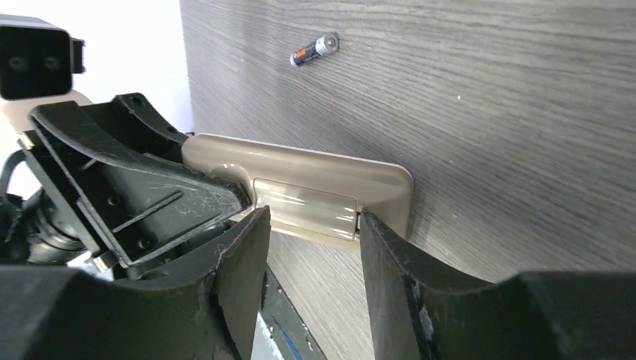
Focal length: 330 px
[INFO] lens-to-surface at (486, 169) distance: 5 inches.
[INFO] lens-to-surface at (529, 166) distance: 4 inches.
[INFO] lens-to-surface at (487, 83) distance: 5 inches.
